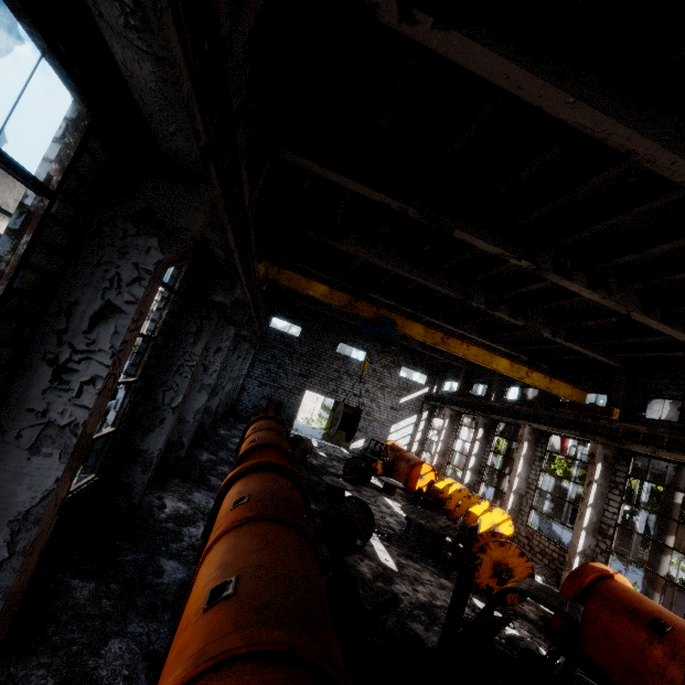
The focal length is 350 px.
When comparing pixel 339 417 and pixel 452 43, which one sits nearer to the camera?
pixel 452 43

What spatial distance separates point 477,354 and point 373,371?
16812 mm

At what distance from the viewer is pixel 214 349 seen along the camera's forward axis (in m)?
12.7

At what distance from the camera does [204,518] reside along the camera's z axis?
9986mm

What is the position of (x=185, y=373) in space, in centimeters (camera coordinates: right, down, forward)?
(-372, 74, 834)

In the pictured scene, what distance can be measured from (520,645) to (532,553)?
10635 mm

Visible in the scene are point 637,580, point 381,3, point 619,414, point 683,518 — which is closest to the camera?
point 381,3

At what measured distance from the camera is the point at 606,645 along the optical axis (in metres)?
9.65

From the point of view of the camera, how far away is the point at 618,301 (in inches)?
434

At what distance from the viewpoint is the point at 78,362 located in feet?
12.6

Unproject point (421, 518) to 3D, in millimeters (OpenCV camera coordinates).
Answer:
(1852, 4123, 8285)

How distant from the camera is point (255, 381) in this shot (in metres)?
30.5

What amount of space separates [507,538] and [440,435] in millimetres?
16267

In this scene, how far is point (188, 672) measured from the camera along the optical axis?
3.26 meters

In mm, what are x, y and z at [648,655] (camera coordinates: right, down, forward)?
(7471, 7667, 8770)

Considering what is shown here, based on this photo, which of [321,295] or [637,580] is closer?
[321,295]

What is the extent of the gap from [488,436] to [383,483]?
26.0ft

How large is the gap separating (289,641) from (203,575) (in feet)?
7.72

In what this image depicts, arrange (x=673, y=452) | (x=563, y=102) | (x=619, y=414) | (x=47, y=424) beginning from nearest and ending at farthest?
(x=47, y=424), (x=563, y=102), (x=673, y=452), (x=619, y=414)

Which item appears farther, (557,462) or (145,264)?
(557,462)

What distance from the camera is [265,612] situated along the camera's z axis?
389cm

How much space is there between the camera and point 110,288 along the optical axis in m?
3.96

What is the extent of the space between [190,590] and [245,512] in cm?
142
